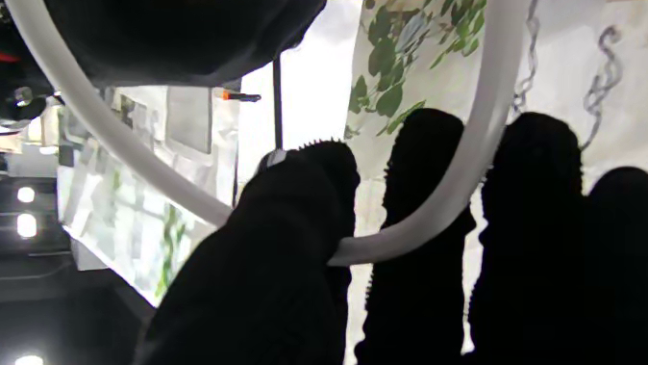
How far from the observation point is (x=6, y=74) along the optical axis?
260 millimetres

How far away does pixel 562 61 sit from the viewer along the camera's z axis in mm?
671

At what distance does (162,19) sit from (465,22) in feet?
2.316

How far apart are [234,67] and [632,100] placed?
523mm

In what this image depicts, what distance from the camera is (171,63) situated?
246 millimetres

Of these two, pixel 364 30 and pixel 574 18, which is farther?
pixel 364 30

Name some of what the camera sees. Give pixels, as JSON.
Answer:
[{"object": "cord", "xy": [458, 208]}]

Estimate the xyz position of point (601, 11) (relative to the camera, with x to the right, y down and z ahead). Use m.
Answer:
(0.354, -0.218, 0.634)

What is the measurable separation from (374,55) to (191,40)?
33.25 inches

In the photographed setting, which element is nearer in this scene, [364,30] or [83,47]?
[83,47]

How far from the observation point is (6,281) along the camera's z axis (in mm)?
6023

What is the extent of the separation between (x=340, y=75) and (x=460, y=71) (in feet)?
1.234

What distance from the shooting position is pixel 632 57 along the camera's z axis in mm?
588

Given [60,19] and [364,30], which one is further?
[364,30]

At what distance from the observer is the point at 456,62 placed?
2.770 ft

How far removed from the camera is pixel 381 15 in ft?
3.461

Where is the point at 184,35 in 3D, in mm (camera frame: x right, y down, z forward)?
(-60, -64, 240)

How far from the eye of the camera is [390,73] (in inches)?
39.13
